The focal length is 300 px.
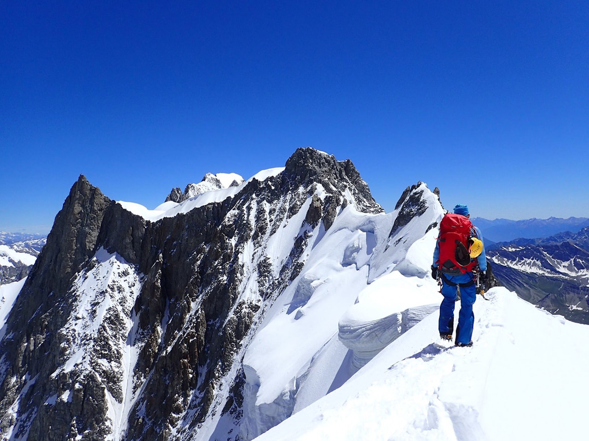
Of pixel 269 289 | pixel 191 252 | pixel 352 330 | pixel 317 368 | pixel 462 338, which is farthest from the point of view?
pixel 191 252

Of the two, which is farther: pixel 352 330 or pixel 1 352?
pixel 1 352

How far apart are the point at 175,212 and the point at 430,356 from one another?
78.6 m

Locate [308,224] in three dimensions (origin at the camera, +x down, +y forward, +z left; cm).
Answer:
(71, 5731, -272)

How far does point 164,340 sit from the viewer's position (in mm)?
61906

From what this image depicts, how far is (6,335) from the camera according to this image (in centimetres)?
7794

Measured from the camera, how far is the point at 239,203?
70.5 metres

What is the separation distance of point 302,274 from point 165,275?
40835mm

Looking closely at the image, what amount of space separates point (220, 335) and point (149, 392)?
1862 cm

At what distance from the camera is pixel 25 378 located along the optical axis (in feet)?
214

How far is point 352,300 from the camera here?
31.5 meters

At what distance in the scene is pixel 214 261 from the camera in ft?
207

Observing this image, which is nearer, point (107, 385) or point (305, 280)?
point (305, 280)

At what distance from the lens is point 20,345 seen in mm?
69312

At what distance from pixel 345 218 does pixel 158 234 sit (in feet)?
159

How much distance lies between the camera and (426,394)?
486cm

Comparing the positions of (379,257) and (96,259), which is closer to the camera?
(379,257)

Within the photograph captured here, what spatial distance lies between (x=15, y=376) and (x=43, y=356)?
10273mm

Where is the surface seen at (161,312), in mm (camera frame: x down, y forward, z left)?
(20645, 66625, 29931)

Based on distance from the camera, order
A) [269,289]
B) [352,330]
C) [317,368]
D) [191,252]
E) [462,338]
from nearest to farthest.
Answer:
[462,338] → [352,330] → [317,368] → [269,289] → [191,252]

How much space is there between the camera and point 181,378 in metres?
52.8

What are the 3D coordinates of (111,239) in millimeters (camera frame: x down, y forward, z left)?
(4917, 75188, 46539)

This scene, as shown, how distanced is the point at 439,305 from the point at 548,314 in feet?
13.4
